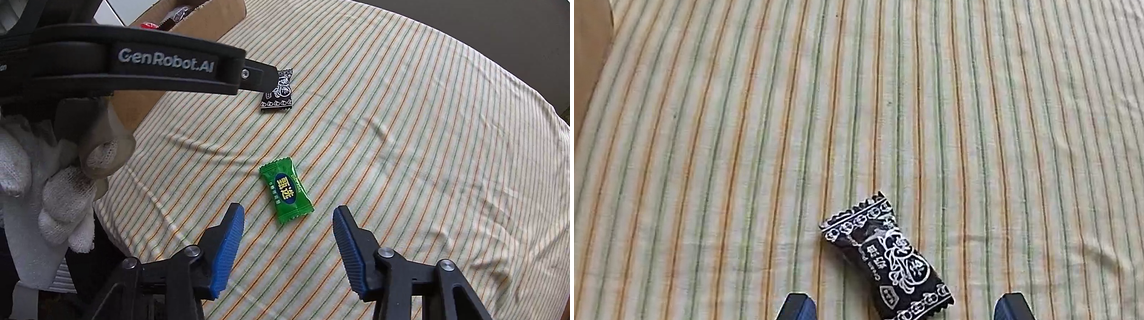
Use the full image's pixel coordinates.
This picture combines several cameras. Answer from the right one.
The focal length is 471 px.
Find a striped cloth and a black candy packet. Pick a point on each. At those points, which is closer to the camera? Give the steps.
Striped cloth: at (1067, 106), depth: about 21.9 cm
Black candy packet: at (889, 276), depth: about 15.6 cm
Comparison: 15.6 < 21.9
Answer: black candy packet
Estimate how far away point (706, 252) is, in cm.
15.4
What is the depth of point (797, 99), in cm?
18.7
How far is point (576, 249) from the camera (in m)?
0.141
